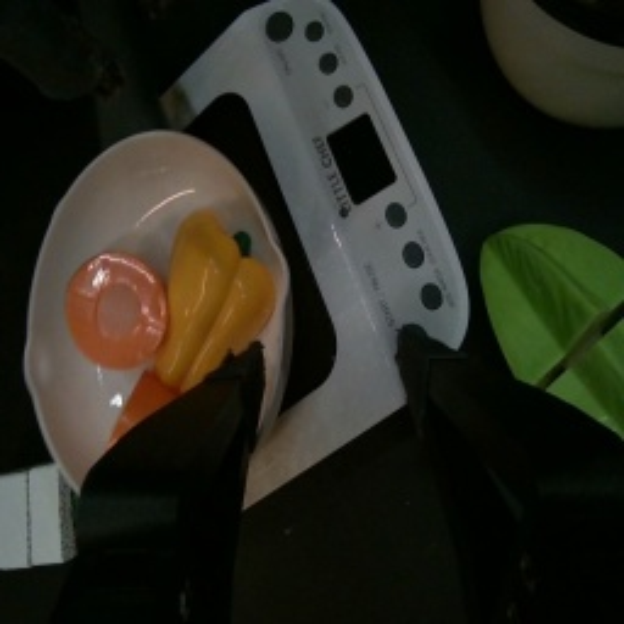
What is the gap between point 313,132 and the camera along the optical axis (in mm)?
168

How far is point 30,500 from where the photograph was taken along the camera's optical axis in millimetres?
200

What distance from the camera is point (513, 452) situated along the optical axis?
0.076 m

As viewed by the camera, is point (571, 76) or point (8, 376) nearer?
point (571, 76)

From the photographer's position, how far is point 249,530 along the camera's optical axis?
19.8 cm

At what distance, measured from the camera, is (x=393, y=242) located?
15.8 centimetres

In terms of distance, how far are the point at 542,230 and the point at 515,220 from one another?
2.5 cm

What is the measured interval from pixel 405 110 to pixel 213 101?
0.094 meters

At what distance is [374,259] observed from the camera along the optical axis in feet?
0.517

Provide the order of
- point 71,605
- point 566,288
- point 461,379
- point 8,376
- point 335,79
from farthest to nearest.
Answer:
point 8,376 > point 335,79 > point 566,288 > point 461,379 > point 71,605

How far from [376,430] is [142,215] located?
0.419 feet

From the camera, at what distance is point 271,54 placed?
17.5 centimetres

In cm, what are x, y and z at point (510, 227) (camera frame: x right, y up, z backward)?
(8.0, 2.5, -15.5)

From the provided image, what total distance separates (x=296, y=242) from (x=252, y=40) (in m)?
0.076

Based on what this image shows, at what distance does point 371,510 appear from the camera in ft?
0.593

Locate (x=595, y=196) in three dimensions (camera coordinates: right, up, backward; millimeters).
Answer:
(121, 36, -162)

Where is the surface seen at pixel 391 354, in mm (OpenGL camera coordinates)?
(30, -13, -151)

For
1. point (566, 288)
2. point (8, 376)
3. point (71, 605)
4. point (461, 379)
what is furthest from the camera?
point (8, 376)

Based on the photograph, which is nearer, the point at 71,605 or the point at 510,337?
the point at 71,605

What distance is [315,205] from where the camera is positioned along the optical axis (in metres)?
0.163

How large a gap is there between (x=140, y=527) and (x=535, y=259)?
140 mm

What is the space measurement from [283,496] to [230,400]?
0.350 feet

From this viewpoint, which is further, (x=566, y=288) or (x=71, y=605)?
(x=566, y=288)
